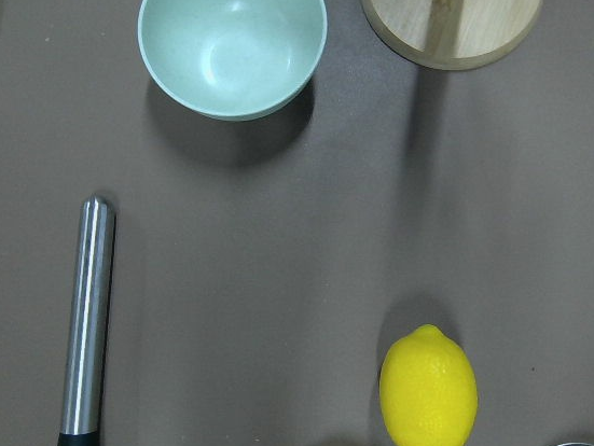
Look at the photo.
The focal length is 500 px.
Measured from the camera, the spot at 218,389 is 372 millimeters away.
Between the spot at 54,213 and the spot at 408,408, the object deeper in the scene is the spot at 54,213.
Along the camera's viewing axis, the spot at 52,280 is 389 millimeters out.
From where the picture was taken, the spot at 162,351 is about 377 millimeters away.
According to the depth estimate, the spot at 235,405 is 370 millimeters from the camera.
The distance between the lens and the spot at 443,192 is 388 millimeters.
